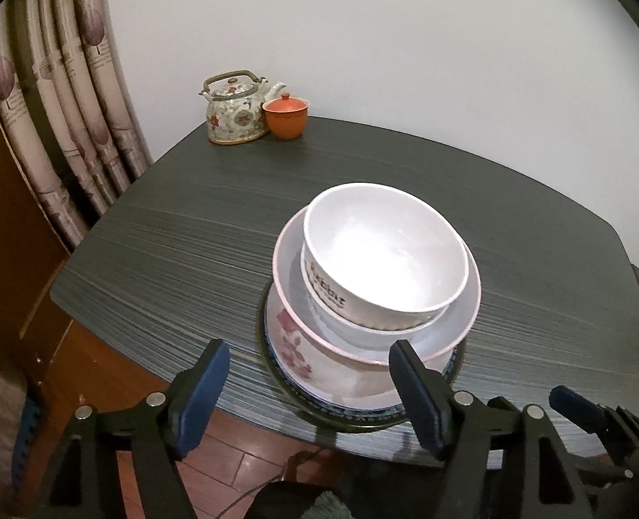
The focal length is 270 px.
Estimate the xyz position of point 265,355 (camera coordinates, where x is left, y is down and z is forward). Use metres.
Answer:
(0.046, 0.082, 0.223)

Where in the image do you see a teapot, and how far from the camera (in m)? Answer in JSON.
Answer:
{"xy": [235, 108], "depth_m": 0.430}

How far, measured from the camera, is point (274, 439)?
0.612m

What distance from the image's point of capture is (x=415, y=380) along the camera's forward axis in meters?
0.082

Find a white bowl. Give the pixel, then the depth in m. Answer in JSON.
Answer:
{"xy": [381, 255], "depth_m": 0.181}

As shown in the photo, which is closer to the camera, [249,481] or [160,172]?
[160,172]

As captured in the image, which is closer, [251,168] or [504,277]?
[504,277]

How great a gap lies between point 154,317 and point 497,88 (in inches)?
26.70

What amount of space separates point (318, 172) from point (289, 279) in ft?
0.912

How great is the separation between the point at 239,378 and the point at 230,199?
0.826 ft

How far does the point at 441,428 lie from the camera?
0.202 ft

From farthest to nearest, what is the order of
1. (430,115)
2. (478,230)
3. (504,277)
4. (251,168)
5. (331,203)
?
1. (430,115)
2. (251,168)
3. (478,230)
4. (504,277)
5. (331,203)

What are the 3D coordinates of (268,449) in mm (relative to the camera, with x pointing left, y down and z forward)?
(132, 504, 591)

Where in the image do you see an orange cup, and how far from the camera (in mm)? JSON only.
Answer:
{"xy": [285, 117], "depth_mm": 439}

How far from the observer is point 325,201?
178mm

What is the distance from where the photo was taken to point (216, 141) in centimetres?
47.7

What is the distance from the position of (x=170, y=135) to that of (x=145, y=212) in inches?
19.57

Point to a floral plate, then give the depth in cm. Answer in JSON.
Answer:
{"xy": [296, 347], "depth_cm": 20.1}

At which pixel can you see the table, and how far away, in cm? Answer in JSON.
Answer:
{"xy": [177, 245], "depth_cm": 31.3}

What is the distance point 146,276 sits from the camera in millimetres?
280

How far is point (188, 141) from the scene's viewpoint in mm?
500

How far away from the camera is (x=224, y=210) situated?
0.355 meters
